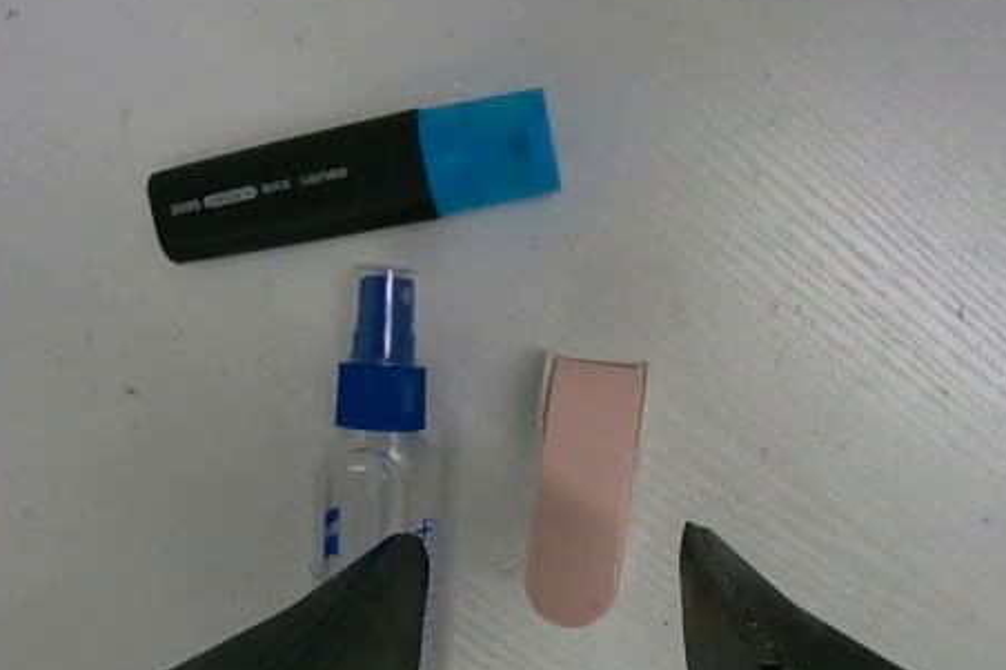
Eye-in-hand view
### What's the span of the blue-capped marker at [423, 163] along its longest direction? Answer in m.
0.104 m

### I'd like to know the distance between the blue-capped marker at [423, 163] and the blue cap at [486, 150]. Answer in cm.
1.6 cm

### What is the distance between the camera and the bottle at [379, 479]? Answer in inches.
8.7 in

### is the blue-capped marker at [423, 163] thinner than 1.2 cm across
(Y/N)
N

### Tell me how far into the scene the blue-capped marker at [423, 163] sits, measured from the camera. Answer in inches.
8.5 in

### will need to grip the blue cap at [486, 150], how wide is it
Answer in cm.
3.2 cm

